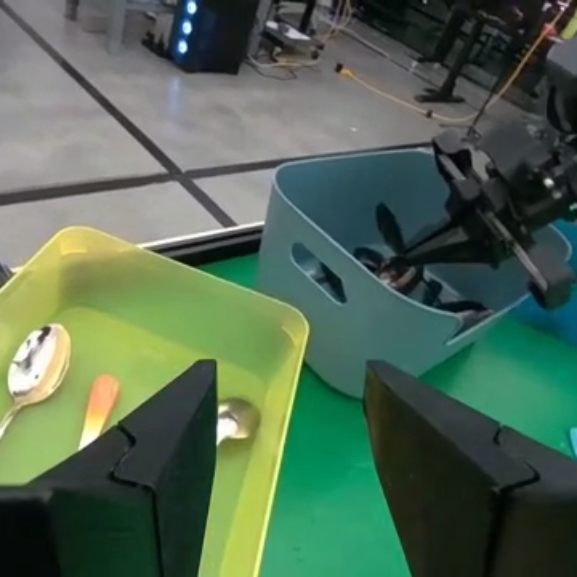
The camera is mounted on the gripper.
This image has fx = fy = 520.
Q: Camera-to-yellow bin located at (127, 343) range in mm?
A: approx. 386 mm
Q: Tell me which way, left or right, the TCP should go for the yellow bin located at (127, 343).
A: left
